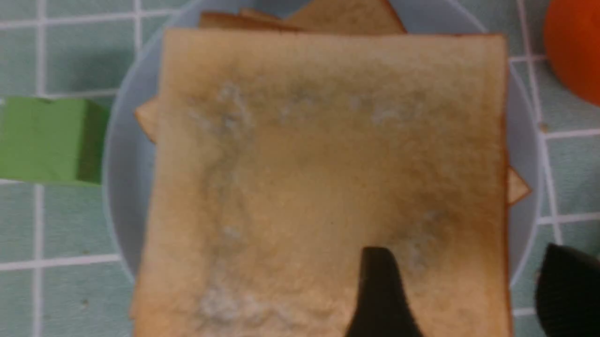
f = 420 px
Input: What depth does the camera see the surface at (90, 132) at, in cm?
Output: 18 cm
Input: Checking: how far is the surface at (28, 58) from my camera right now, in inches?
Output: 9 in
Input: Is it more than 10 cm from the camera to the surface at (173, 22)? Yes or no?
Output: yes
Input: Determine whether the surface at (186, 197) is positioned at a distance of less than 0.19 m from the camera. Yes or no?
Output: yes
